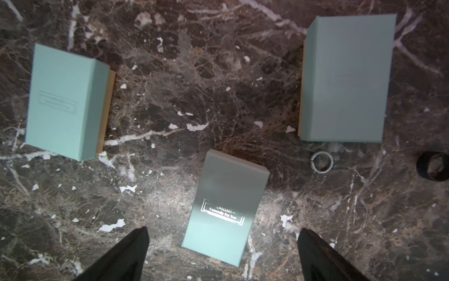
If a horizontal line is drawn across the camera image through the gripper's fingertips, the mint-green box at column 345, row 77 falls above it.
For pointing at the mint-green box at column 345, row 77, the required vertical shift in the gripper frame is up.
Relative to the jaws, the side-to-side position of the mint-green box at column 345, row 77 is 9 centimeters right.
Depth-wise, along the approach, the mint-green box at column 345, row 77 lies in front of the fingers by 6 centimeters.
